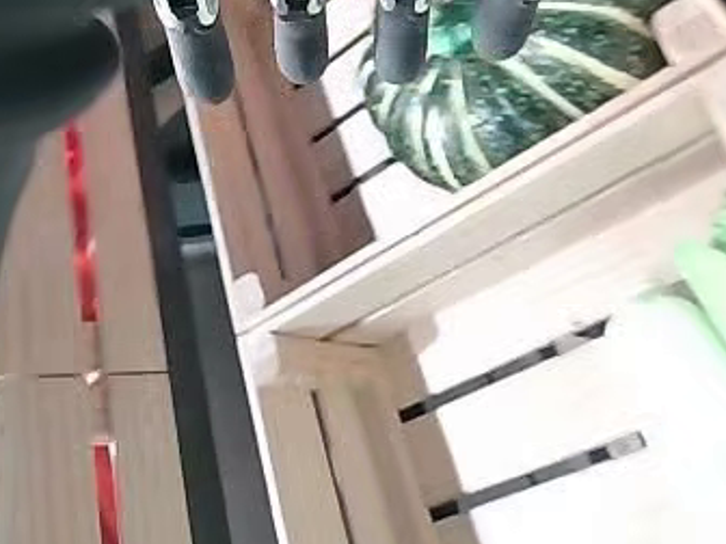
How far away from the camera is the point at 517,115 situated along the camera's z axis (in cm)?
43.2

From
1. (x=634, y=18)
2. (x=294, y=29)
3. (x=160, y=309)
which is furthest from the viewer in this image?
(x=160, y=309)

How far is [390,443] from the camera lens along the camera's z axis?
0.57 m

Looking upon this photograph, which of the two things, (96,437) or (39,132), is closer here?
(39,132)

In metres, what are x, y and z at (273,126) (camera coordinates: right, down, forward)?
(-0.092, -0.148, 0.688)

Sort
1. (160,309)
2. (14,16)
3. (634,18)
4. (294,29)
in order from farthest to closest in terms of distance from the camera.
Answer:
(160,309) > (634,18) > (294,29) > (14,16)

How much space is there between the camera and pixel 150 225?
1.938 ft

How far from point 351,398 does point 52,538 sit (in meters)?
0.23

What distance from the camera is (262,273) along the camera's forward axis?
56.5 cm

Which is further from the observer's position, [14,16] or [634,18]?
[634,18]

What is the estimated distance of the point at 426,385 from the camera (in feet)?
1.88

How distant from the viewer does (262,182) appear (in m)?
0.63

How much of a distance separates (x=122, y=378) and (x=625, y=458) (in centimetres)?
35.4

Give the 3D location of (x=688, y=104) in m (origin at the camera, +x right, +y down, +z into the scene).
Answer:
(0.172, -0.090, 0.369)

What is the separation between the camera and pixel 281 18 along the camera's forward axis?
0.17 meters

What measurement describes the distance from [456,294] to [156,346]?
0.762ft

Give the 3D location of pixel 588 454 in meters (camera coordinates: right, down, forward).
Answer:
(0.156, 0.126, 0.493)

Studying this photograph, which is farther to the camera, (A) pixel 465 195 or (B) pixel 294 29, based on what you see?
(A) pixel 465 195

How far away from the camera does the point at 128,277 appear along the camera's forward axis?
1.799ft

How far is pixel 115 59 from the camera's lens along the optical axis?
0.213ft

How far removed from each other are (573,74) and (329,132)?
1.022ft

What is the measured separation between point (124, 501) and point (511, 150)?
33.9 cm

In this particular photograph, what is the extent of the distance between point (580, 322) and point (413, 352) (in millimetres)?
139
